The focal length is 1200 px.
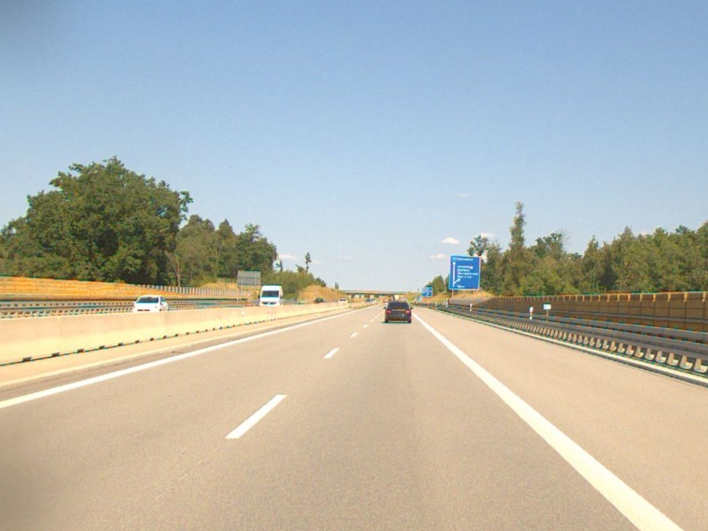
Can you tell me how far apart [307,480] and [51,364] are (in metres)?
14.6

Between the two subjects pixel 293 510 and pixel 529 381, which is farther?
pixel 529 381

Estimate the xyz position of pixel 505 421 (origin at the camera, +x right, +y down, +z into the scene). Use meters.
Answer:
(1.95, 1.91, 15.30)

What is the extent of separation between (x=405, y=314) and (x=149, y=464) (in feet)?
216

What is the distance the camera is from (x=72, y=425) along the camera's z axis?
1437 centimetres

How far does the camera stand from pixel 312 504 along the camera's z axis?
895cm

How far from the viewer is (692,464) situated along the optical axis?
36.8 ft

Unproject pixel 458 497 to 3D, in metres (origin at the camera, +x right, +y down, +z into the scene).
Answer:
(0.82, 1.73, 9.33)

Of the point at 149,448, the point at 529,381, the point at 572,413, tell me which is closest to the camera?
the point at 149,448

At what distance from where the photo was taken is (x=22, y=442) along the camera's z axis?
1273cm

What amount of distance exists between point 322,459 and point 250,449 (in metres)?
1.01

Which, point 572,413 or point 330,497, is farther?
point 572,413

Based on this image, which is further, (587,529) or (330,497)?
(330,497)

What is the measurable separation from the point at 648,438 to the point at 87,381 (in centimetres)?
1151

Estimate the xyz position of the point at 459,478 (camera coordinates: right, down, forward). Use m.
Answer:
(0.91, 1.75, 10.28)

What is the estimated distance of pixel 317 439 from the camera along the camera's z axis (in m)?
13.2

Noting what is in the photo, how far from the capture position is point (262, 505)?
897cm

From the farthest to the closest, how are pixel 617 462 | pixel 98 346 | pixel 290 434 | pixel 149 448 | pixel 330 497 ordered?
pixel 98 346, pixel 290 434, pixel 149 448, pixel 617 462, pixel 330 497

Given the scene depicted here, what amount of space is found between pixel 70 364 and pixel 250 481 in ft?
48.9

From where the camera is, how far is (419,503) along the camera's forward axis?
29.6ft

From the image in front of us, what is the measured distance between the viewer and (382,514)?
8638mm

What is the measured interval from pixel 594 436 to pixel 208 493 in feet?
18.2

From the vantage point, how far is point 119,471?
10695mm
